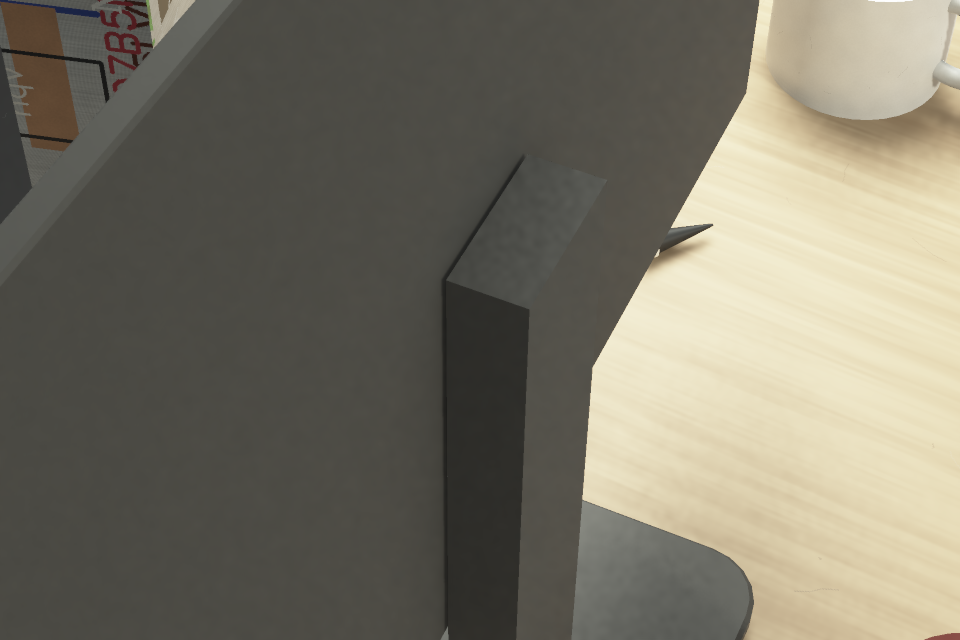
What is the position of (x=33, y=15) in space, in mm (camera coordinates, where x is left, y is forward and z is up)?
(146, 657, 100)

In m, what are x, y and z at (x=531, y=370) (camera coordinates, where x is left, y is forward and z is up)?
(-0.015, 0.565, -0.014)

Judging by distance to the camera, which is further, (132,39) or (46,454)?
(132,39)

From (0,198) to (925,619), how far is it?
4.748 ft

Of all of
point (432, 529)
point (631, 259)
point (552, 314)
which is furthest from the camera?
point (631, 259)

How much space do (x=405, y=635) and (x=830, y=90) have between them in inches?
18.16

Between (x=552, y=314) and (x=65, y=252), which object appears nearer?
(x=65, y=252)

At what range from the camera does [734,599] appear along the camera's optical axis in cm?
80.1

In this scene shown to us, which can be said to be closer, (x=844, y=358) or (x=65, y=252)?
(x=65, y=252)

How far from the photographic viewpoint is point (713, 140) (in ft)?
2.73

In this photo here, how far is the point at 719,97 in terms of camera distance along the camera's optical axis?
0.81 meters

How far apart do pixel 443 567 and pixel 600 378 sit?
0.25 meters

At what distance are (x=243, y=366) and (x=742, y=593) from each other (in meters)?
0.41

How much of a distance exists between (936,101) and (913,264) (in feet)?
0.38

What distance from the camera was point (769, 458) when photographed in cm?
86.1

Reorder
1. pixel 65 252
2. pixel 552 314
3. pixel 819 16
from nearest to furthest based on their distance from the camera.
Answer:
1. pixel 65 252
2. pixel 552 314
3. pixel 819 16

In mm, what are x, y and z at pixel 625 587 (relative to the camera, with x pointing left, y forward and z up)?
(-58, 805, -107)

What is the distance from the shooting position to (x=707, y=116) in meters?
0.81

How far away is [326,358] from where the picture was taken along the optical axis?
0.48 m

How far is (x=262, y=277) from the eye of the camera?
0.43 metres

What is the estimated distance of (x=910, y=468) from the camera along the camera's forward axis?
858 mm

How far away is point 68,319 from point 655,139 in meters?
0.41

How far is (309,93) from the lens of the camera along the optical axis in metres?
0.42
